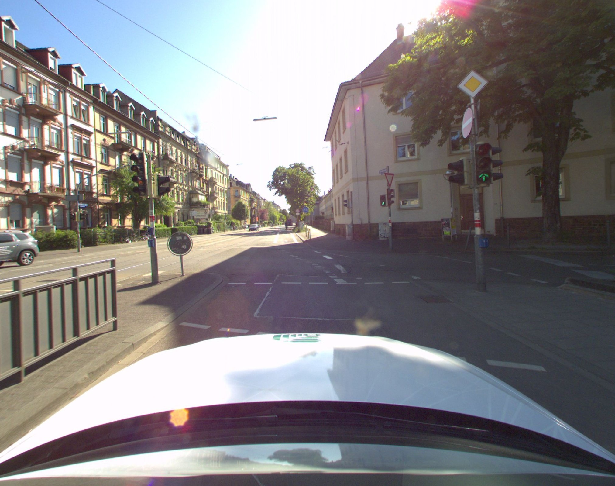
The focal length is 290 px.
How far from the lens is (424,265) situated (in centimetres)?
958

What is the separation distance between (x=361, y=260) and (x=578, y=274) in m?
5.85

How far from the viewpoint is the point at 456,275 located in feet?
26.3

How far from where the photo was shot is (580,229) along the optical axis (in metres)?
15.1

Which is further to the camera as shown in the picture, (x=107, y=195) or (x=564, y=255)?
(x=107, y=195)

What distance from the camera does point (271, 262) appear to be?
1116 centimetres

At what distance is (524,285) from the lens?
22.1ft

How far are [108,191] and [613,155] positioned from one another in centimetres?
4246

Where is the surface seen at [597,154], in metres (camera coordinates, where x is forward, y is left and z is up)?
(14.47, -13.71, 4.19)

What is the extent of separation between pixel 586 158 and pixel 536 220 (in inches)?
137

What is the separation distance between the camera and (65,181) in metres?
26.9

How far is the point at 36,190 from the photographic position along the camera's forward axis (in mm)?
23909

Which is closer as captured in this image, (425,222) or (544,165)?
(544,165)

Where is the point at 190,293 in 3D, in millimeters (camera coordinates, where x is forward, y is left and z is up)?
(6485, 2604, -1089)

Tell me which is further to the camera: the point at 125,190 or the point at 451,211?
the point at 125,190

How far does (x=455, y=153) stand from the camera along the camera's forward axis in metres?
17.3

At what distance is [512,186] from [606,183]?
3.55 m

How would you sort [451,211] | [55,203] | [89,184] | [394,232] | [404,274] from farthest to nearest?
[89,184] → [55,203] → [394,232] → [451,211] → [404,274]

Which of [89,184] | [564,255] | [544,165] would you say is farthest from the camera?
[89,184]

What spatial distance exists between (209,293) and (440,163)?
632 inches

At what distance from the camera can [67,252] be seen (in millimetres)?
21705

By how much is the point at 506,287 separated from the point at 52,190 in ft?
109

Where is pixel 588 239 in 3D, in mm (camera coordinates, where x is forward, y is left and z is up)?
(13592, -12254, 215)
